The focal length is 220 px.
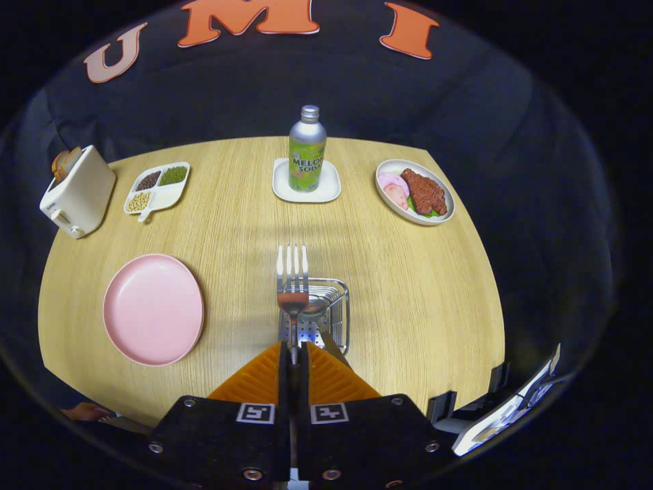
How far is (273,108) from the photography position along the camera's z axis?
1.701ft

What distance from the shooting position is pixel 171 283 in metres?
0.290

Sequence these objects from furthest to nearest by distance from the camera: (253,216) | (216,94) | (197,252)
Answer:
(216,94) → (253,216) → (197,252)

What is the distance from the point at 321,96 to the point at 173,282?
2.064ft

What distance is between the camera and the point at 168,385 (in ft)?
0.697

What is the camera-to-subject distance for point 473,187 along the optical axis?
0.707 meters

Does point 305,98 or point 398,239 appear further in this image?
point 305,98

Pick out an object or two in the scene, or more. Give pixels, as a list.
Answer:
- fork (293,279)
- wire cutlery holder (330,309)

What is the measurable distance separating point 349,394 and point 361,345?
0.798ft

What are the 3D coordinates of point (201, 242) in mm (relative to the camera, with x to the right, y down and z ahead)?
(-219, -7, 347)

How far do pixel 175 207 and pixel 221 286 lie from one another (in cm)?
22.7

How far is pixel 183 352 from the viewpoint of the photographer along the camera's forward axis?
0.753 ft

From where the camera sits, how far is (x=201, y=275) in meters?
0.317

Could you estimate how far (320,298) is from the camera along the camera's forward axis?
0.311m

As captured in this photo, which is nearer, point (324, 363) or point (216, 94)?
point (324, 363)

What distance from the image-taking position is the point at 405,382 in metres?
0.270

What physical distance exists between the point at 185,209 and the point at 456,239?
562mm

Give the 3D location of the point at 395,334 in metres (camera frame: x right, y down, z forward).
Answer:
(0.112, 0.156, 0.311)
